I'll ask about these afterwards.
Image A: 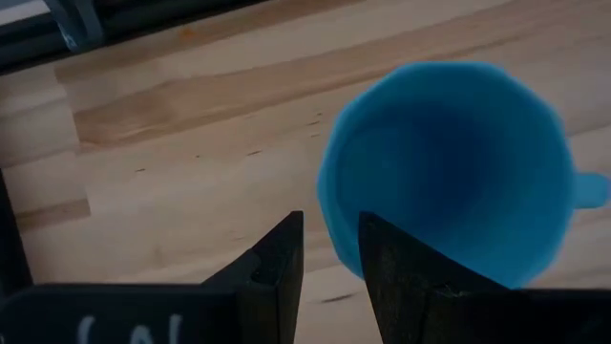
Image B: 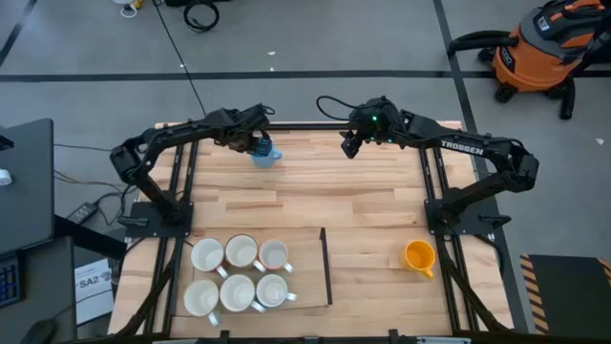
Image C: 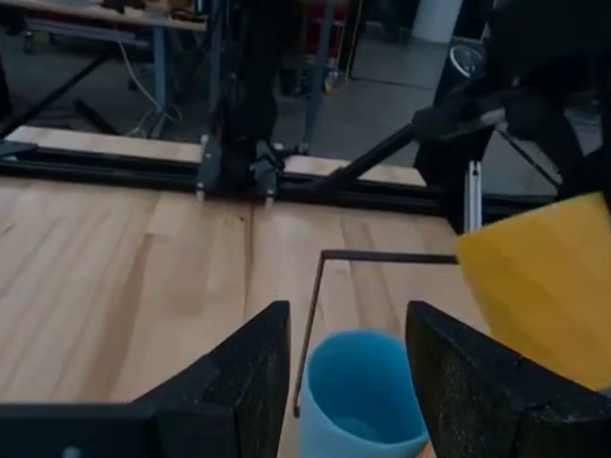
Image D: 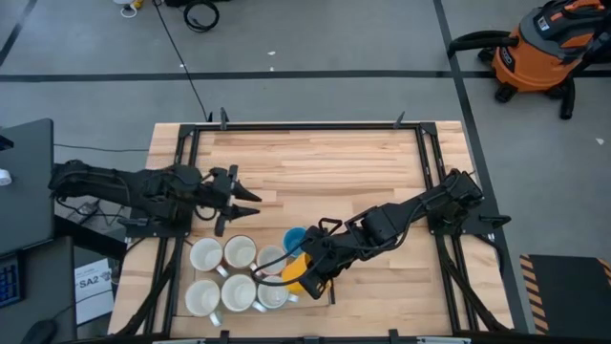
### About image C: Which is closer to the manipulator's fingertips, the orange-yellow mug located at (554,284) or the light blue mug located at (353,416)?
Closest is the orange-yellow mug.

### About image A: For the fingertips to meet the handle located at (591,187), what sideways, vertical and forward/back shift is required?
Move the gripper 10.3 cm right, 0.9 cm up and 1.7 cm forward.

